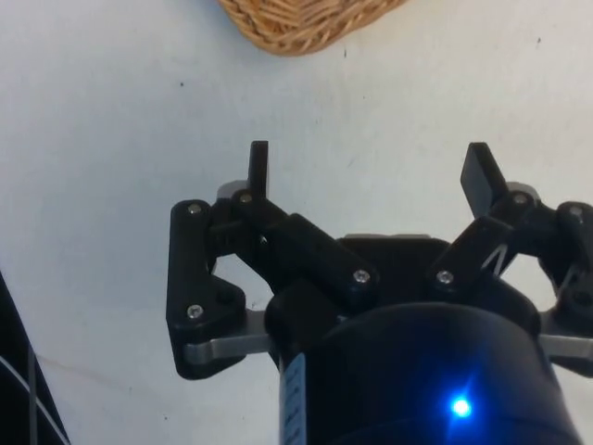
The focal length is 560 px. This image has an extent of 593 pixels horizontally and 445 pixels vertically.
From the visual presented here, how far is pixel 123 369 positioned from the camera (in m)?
0.59

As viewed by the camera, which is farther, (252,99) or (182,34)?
(252,99)

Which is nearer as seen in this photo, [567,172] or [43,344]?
[567,172]

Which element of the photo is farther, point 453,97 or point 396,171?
point 396,171

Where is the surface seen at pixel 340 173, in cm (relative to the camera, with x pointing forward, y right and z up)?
(43.8, 3.3, 4.6)

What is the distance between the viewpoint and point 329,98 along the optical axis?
400 mm

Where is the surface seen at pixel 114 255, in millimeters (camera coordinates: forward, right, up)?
(493, -160, -20)

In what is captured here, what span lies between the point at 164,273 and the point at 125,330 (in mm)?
90

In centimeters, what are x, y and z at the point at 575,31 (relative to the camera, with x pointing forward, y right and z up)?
(36.8, 18.0, 13.1)

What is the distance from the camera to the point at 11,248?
1.613 feet

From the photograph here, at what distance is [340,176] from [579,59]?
0.18 m

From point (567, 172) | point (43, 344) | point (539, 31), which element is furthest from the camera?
point (43, 344)

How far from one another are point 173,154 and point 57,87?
90 mm

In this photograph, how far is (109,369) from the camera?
590 mm

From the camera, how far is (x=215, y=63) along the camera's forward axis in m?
0.39

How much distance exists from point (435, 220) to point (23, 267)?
14.21 inches

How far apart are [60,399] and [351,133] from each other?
0.44 meters

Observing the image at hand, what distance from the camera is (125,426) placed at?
25.73 inches

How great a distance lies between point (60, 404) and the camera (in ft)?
2.06

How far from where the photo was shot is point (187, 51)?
1.249 feet

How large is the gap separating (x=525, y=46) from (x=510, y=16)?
24 millimetres

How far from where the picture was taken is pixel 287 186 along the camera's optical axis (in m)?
0.45

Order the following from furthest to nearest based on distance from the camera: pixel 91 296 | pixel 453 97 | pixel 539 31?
pixel 91 296
pixel 453 97
pixel 539 31
